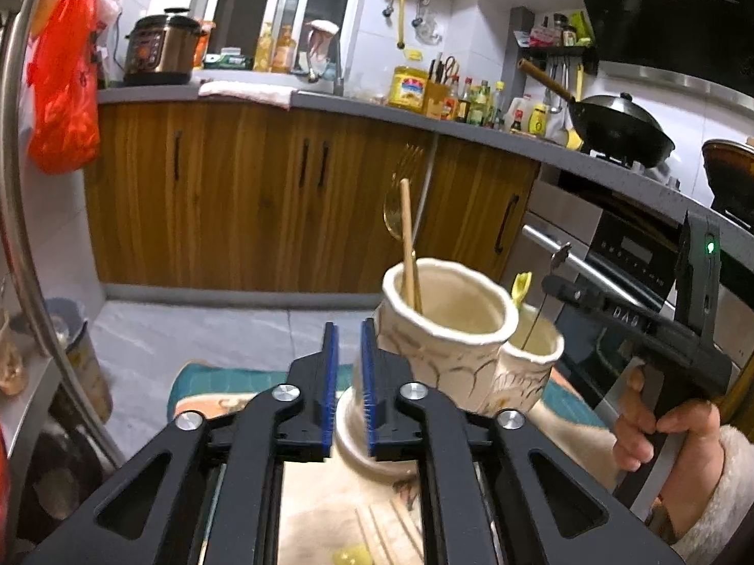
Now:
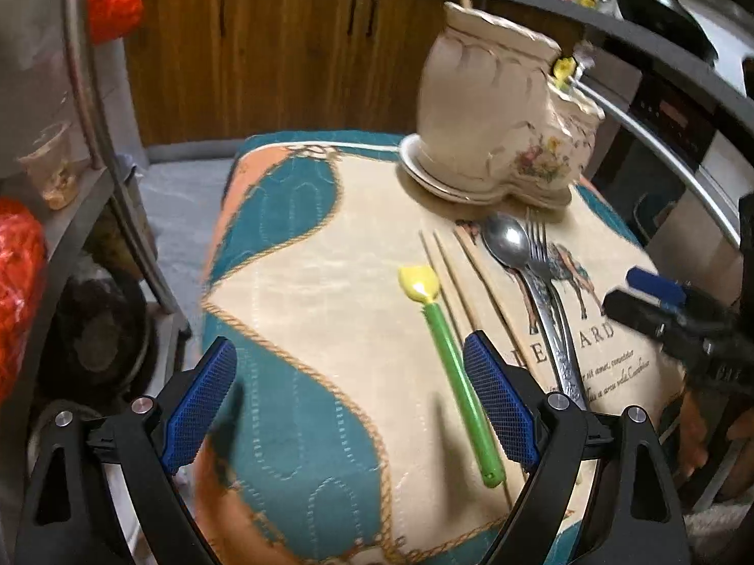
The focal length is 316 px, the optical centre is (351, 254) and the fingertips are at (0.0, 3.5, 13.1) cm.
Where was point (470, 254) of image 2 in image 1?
[405, 526]
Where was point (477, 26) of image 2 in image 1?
[417, 334]
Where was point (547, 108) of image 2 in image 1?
[497, 376]
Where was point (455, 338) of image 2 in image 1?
out of view
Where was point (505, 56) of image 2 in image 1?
[447, 367]
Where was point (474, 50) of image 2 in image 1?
[415, 361]
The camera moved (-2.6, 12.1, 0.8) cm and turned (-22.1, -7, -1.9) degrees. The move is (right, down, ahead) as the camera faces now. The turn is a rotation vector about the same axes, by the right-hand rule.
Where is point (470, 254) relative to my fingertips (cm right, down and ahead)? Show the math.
Match in image 1: (405, 526)
Lens distortion: too large to triangulate
Estimated depth ≈ 20.9 cm
Right of the camera ≈ 8.2 cm
Down from the camera ≈ 0.0 cm
Offset = (right, down, depth) - fingertips = (8.2, 0.0, 20.9) - (0.0, 3.5, 13.1) = (8.2, -3.5, 7.8) cm
Between the fingers? no
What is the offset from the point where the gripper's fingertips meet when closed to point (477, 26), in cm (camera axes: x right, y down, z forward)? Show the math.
Match in image 1: (417, 334)
Lens distortion: too large to triangulate
Estimated depth ≈ 14.4 cm
Right of the camera ≈ 7.6 cm
Down from the camera ≈ -13.9 cm
Offset = (right, down, depth) - fingertips = (7.6, -13.9, 14.4) - (0.0, 3.5, 13.1) = (7.6, -17.4, 1.3) cm
Between the fingers? no
